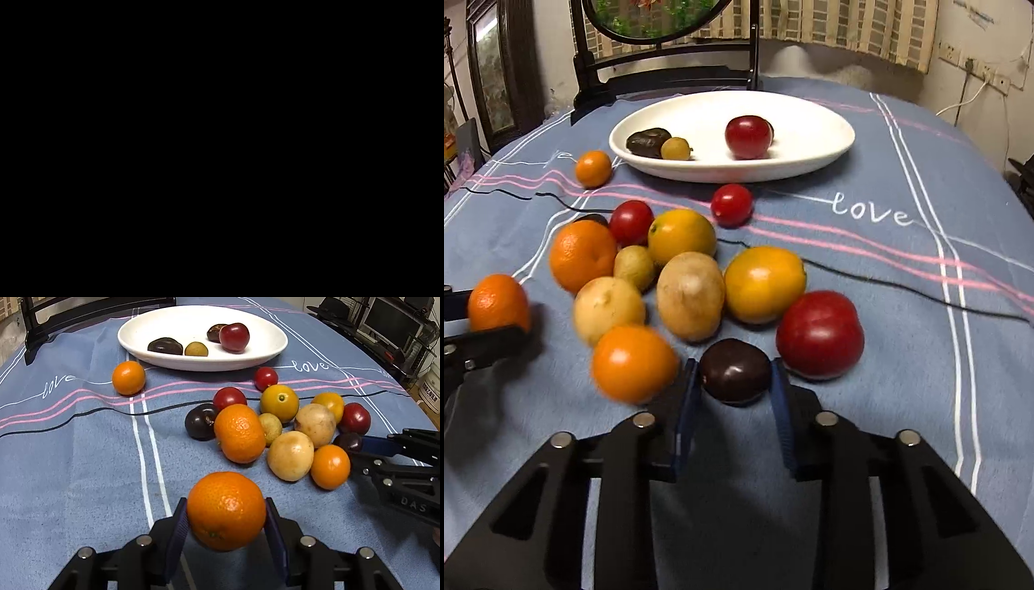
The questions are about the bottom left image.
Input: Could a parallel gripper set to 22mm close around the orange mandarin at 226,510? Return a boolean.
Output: false
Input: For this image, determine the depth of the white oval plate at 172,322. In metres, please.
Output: roughly 0.312m
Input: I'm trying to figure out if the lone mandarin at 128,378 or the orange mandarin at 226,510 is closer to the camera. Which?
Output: the orange mandarin
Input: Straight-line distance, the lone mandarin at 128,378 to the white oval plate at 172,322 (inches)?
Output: roughly 8.2in
